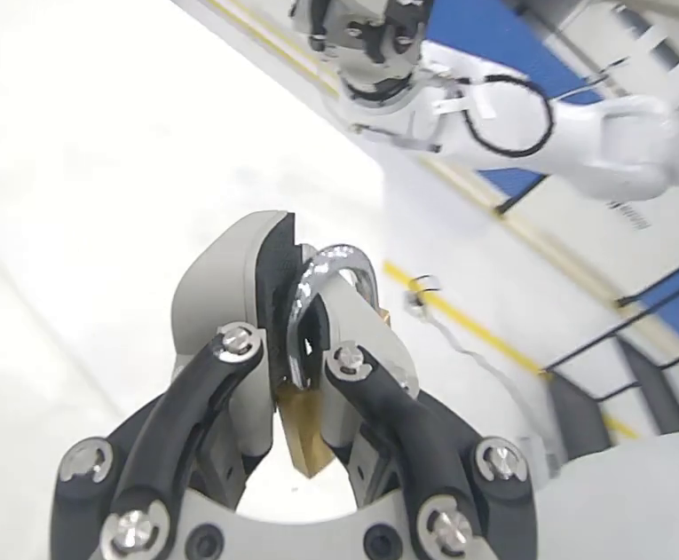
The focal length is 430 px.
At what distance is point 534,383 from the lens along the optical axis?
7.513 ft

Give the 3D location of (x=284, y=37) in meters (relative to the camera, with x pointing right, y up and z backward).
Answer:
(-0.400, 1.789, -2.985)

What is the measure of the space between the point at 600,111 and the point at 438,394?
141.7 centimetres

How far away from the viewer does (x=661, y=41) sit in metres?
4.14

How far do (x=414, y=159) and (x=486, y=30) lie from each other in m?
0.97

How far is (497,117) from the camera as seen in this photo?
353 millimetres

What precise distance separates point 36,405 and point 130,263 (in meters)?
0.12

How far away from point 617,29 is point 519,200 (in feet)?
8.07

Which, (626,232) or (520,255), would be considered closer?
(520,255)

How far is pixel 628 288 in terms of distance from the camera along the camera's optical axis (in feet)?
14.05

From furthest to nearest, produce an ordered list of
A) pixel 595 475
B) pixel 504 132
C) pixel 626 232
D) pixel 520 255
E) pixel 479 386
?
pixel 626 232, pixel 520 255, pixel 479 386, pixel 595 475, pixel 504 132

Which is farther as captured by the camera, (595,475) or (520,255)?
(520,255)

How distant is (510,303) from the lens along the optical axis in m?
2.71

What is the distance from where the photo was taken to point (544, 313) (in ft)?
9.80

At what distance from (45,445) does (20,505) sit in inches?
1.19

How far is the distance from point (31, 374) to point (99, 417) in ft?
0.15

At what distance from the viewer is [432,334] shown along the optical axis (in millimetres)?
1928

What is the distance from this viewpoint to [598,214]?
149.85 inches

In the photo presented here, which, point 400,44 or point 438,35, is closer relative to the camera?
point 400,44

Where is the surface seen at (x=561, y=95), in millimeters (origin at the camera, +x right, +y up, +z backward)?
(1565, 1299, -2991)

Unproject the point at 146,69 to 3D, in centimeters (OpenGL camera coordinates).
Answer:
(-23.4, 25.5, -47.8)

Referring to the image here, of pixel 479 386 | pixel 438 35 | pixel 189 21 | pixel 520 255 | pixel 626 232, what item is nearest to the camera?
pixel 189 21

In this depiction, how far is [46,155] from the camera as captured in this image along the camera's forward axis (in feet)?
1.03
